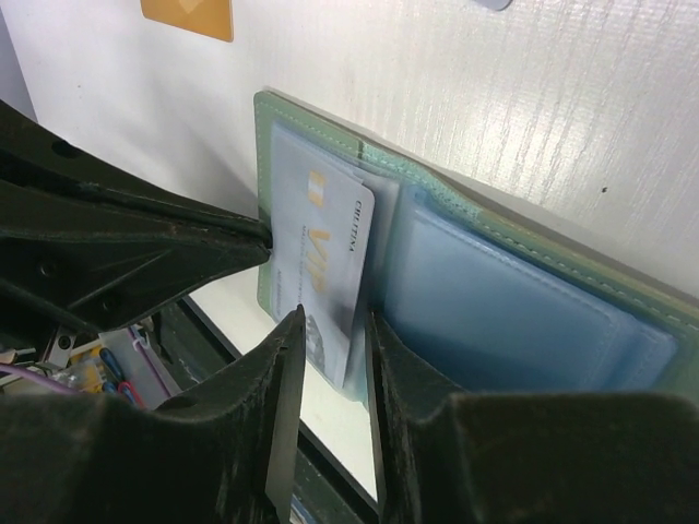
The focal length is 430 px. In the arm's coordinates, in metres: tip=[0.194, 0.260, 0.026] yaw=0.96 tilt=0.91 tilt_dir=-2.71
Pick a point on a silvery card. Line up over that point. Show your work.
Silvery card: pixel (322, 246)
Spot straight below the gripper: (342, 317)
Gap right in the picture ≈ -0.012 m
Gap up in the picture ≈ 0.024 m
Picture right, in the arm's axes = (cos(yaw), sin(yaw)) = (cos(0.96), sin(0.96)) = (0.574, 0.819)
Picture up, in the arm's axes = (-sin(yaw), cos(yaw)) = (-0.819, 0.574)
Move = gap right * picture right + gap up * picture up = -0.012 * (0.574, 0.819) + 0.024 * (-0.819, 0.574) = (-0.027, 0.004) m
Goal = tip + move = (0.194, 0.260) + (-0.027, 0.004) = (0.167, 0.264) m
Length of the move = sqrt((-0.027)^2 + 0.004^2) = 0.027 m
Lined up before the move (within 0.02 m)? 0.027 >= 0.02, so no
